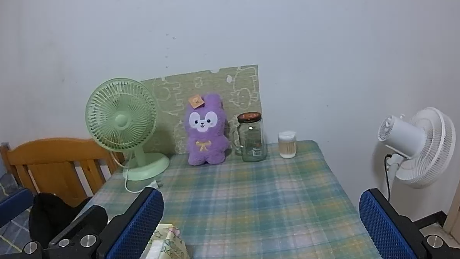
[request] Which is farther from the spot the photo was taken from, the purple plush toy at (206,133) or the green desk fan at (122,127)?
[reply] The purple plush toy.
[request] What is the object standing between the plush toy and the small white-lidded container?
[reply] It is a clear glass jar with a handle and a dark reddish-brown lid.
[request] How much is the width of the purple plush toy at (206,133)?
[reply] About 12.9 cm.
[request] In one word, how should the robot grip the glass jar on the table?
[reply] Gently
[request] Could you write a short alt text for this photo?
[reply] A table with a plaid cloth holds several household items against a pale wall, seen between a gripper's blue-padded fingers.
